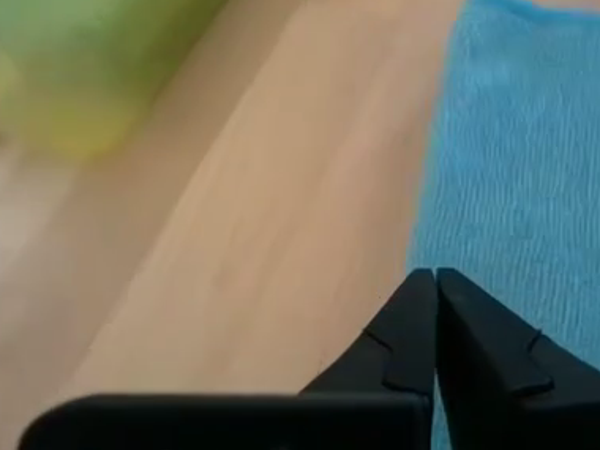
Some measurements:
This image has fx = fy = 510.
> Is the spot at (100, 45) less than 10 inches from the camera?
yep
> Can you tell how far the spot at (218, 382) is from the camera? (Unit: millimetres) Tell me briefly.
From the viewpoint of this photo, the spot at (218, 382) is 153 millimetres away.
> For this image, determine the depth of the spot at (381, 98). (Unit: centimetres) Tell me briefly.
The camera is separated from the spot at (381, 98) by 18.0 centimetres.
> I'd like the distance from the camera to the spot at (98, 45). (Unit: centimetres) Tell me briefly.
Along the camera's viewing axis, the spot at (98, 45) is 18.6 centimetres out.
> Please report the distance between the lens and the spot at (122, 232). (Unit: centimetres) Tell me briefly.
The spot at (122, 232) has a depth from the camera of 19.0 centimetres.
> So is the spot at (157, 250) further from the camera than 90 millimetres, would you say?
yep
